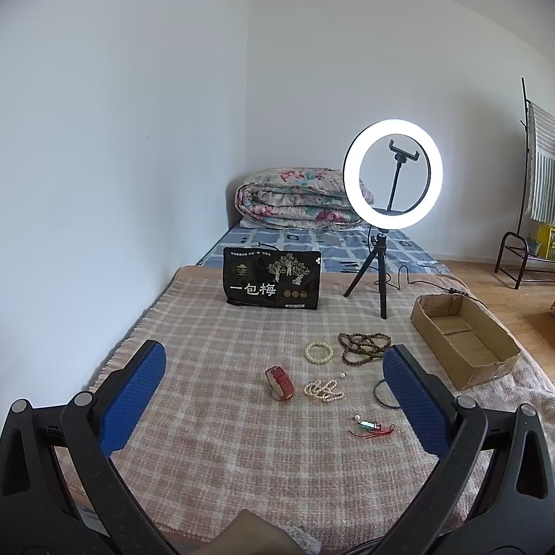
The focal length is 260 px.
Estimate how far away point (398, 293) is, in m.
0.710
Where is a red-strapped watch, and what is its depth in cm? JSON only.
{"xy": [276, 376], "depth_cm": 37.5}
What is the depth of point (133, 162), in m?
0.515
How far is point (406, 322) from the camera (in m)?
0.576
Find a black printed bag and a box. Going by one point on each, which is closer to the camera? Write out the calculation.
Black printed bag: pixel (257, 276), depth ≈ 63.8 cm
Box: pixel (475, 351), depth ≈ 43.3 cm
Compare the depths: 43.3 < 63.8
Closer: box
